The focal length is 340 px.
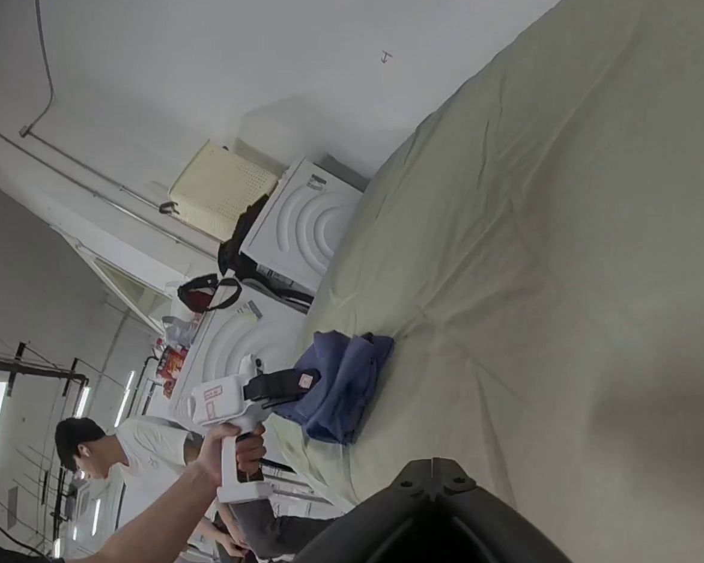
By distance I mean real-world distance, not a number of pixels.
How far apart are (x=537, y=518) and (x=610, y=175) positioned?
0.828 feet

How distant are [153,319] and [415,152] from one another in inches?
215.06

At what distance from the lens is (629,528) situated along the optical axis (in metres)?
0.088

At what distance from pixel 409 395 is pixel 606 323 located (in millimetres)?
213

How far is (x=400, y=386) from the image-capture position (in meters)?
0.354

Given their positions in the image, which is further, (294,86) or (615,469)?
(294,86)

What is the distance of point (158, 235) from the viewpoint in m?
2.067

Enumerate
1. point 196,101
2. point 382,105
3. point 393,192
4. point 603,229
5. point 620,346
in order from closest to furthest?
point 620,346 < point 603,229 < point 393,192 < point 382,105 < point 196,101

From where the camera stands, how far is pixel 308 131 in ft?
5.157

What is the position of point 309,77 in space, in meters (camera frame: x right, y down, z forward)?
(-0.217, -0.853, 1.292)

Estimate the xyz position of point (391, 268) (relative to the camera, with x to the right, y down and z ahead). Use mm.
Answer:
(67, -22, 585)

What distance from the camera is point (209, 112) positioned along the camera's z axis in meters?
1.670

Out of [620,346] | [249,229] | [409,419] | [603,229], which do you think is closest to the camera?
[620,346]

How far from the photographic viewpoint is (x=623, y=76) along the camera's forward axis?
23.4 centimetres

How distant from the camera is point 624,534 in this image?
0.088 meters

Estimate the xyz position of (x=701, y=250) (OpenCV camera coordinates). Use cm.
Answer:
(18.4, -2.4, 11.5)

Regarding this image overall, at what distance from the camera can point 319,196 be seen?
1.515 metres

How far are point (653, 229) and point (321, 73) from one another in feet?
4.622

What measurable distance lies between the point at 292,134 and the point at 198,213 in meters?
0.590

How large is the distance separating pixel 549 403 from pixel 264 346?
1.162 meters

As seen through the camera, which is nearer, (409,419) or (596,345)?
(596,345)

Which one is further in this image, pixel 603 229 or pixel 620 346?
pixel 603 229

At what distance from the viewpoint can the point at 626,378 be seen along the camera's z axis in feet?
0.430
